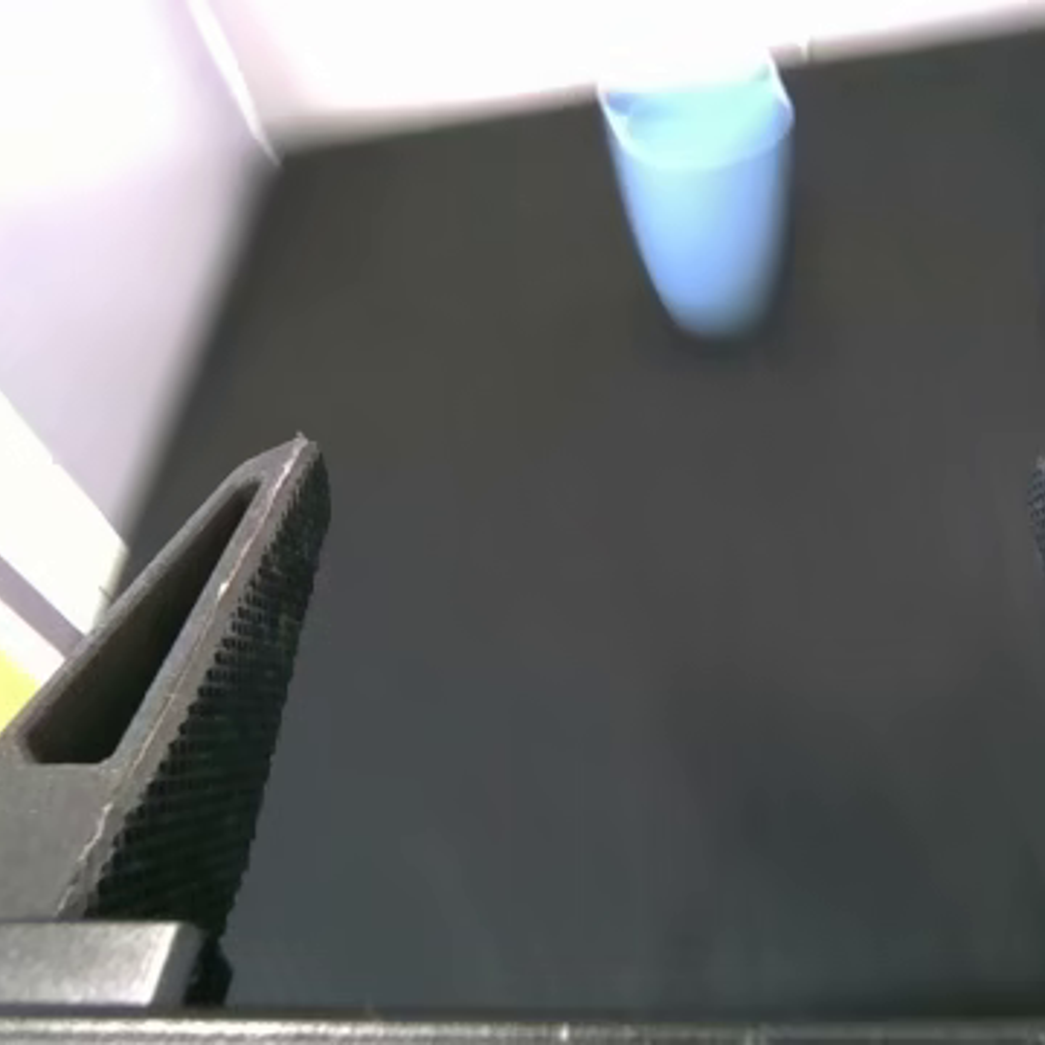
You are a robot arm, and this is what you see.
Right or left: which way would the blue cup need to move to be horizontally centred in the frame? left
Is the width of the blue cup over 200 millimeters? no
